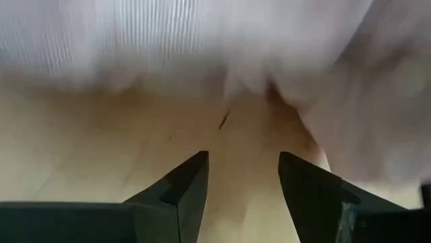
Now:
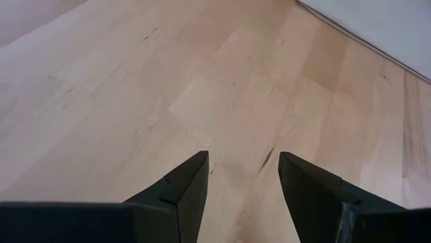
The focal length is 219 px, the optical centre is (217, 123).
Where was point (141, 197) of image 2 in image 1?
on the gripper
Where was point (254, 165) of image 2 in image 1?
[210, 127]
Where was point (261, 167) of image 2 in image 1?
[217, 128]
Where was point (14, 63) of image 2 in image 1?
out of view
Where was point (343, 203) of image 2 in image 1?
on the gripper
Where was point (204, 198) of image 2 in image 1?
on the gripper
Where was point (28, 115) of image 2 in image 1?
out of view
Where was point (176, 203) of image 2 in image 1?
on the gripper
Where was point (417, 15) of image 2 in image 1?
out of view
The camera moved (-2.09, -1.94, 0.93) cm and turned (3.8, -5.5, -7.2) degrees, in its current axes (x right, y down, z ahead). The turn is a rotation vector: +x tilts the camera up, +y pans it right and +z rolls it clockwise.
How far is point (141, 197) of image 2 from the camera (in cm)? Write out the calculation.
Match in image 1: it moves with the camera, so can't triangulate
Depth ~ 6.3 cm
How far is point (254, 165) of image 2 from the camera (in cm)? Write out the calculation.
Match in image 1: (210, 127)
Lens distortion: small
Corrected for the turn = (210, 127) rotated by (-3.8, 5.5, 7.2) degrees = (230, 142)
Disparity in x = 230 - 254 = -24 px
Pixels from centre = 230 - 217 = 13 px
Depth = (focal length * move right - pixels from centre * move ahead) / disparity = (219 * (-2.09) - 13 * 0.93) / (-24) = (-457.71 - 12.09) / (-24) = -469.8 / (-24) = 19.6 cm
